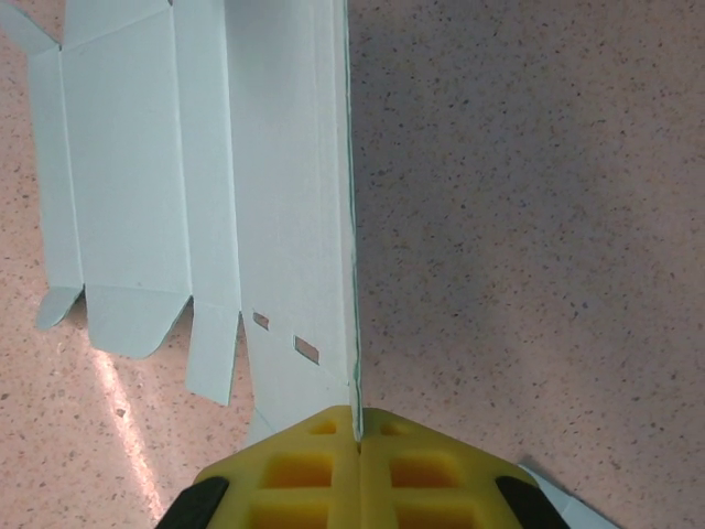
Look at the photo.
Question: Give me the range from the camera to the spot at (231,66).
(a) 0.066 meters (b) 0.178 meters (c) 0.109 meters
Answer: (b)

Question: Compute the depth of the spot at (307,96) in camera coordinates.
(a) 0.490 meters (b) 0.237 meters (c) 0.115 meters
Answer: (c)

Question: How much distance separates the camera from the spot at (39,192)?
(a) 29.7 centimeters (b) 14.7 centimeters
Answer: (a)

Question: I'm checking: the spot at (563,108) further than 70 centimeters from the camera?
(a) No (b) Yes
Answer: (a)

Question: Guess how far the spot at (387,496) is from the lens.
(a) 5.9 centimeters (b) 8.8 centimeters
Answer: (a)

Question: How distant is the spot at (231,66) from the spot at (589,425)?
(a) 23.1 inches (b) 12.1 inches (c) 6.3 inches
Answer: (b)

